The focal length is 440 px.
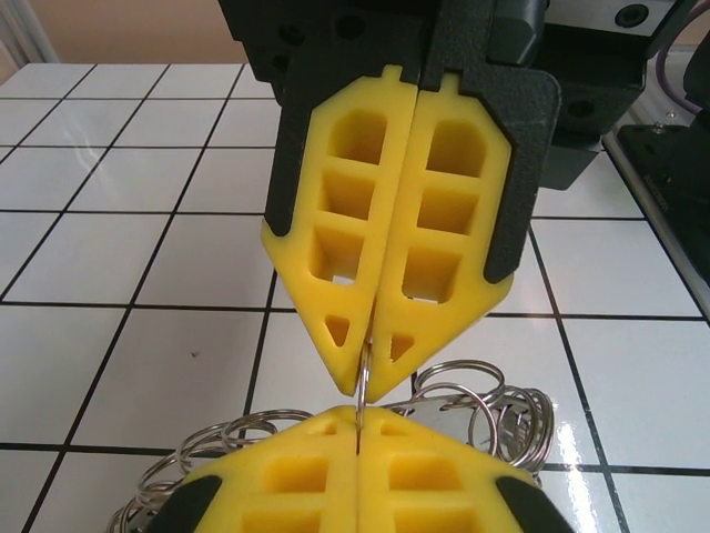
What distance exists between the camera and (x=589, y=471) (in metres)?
0.233

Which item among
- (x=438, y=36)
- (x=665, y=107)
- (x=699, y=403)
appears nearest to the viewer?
(x=438, y=36)

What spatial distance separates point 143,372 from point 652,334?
1.094ft

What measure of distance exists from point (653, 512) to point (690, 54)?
596 mm

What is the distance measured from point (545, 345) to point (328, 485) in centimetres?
25.7

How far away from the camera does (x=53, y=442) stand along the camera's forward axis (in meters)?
0.250

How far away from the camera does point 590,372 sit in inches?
10.67

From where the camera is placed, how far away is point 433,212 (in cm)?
9.1

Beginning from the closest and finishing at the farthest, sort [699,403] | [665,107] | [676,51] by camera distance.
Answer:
[699,403] → [665,107] → [676,51]

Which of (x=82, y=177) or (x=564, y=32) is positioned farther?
(x=82, y=177)

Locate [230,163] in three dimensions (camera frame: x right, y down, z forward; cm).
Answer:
(-11.9, -10.2, 42.5)

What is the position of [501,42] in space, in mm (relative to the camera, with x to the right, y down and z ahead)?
(28, -43, 83)

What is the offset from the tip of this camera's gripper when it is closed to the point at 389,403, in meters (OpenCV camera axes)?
(0.021, 0.046, 0.166)

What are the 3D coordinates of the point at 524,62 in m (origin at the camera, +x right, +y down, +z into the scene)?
(0.033, -0.040, 0.084)

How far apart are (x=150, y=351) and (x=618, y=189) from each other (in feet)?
1.322

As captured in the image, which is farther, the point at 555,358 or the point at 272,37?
the point at 555,358

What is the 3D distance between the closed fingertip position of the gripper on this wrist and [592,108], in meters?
0.100

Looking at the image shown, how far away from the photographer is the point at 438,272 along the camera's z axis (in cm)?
9.3

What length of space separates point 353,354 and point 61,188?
16.89 inches

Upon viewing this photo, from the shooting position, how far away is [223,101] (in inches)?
19.95

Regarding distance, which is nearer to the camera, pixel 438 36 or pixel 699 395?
pixel 438 36

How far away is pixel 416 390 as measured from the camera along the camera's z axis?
252 mm

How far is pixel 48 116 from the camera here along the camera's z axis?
0.493 metres

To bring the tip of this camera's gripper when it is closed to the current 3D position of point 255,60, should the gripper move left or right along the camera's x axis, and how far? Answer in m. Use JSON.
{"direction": "left", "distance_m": 0.028}

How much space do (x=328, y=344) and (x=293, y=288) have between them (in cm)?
1.4

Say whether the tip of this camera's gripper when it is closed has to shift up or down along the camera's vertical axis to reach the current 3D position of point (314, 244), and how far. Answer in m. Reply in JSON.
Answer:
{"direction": "up", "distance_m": 0.039}

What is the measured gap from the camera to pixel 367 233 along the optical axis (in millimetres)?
86
